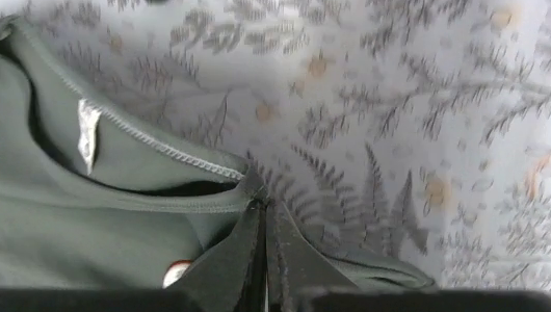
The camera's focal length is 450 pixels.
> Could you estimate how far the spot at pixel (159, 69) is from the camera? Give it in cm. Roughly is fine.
That's 28 centimeters.
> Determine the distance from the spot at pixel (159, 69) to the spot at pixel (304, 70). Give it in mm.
I get 92 millimeters.
